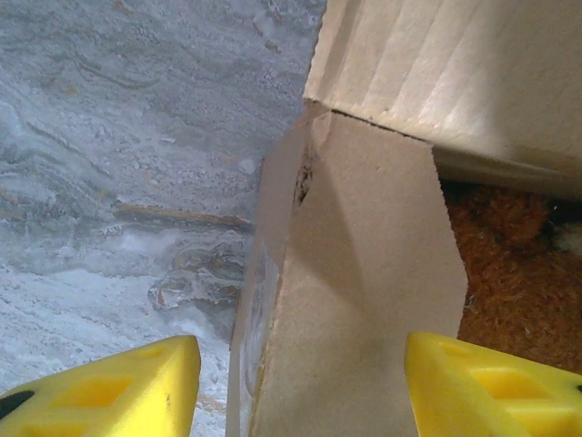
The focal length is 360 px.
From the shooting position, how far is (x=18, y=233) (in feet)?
0.73

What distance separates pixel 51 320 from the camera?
0.23m

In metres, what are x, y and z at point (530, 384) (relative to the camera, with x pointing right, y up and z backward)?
(0.044, -0.031, -0.066)

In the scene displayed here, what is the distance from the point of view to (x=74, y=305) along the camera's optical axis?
0.23 m

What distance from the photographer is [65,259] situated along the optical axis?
0.742 ft

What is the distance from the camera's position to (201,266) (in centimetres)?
24.0

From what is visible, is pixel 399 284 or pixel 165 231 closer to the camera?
pixel 399 284

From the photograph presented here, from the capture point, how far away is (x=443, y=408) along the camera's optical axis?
7.0 centimetres

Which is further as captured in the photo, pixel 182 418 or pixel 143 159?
pixel 143 159

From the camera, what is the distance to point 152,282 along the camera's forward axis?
23.5 centimetres

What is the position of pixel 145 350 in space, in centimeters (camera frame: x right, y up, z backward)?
(-3.4, -3.0, -8.0)

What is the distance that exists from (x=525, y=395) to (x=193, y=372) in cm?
7.2

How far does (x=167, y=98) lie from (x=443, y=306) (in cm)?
20.7

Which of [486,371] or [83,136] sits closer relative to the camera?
[486,371]

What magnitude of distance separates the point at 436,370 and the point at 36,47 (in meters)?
0.27

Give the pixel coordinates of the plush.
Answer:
(518, 272)

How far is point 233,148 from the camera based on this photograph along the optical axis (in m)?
0.24

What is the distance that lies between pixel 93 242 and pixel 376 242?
20.2 centimetres
